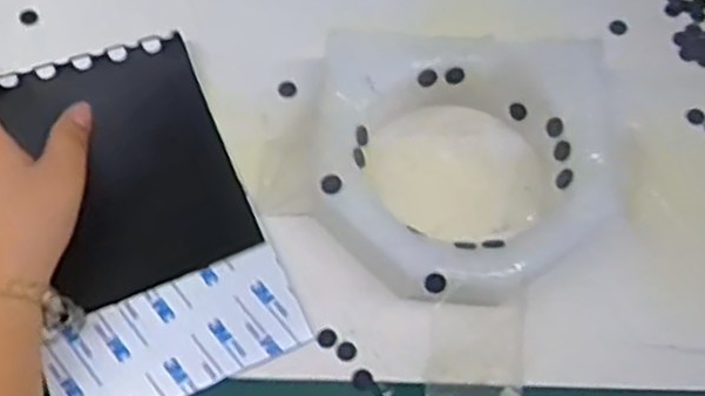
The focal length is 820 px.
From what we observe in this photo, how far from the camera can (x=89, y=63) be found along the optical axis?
43.3cm

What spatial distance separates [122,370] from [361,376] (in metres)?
0.114

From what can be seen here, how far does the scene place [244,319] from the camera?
0.397 m

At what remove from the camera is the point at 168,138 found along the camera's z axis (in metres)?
0.438

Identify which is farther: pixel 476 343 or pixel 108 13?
pixel 108 13

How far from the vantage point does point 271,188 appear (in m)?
0.426

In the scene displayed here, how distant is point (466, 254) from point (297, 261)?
8.5 cm

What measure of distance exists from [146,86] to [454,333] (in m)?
0.209

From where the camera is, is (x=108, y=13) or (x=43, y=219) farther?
(x=108, y=13)

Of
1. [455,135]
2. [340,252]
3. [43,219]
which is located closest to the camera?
[43,219]

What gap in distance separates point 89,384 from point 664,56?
0.361m

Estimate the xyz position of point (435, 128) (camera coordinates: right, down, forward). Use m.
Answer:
(0.046, -0.039, 0.456)

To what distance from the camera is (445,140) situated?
0.455 meters

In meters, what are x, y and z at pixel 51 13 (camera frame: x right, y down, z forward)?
(-0.178, -0.109, 0.473)

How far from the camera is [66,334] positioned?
38.7 centimetres

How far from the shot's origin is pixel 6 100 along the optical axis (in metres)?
0.415

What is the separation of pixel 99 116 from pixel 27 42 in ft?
0.242

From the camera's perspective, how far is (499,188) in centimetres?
44.0

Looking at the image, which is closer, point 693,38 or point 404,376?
point 404,376

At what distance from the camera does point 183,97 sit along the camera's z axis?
0.442m

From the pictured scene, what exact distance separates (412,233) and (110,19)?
227mm

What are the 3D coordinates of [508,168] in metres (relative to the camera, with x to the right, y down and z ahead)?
(0.084, -0.016, 0.445)

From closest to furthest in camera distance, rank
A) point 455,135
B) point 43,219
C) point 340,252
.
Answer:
point 43,219, point 340,252, point 455,135
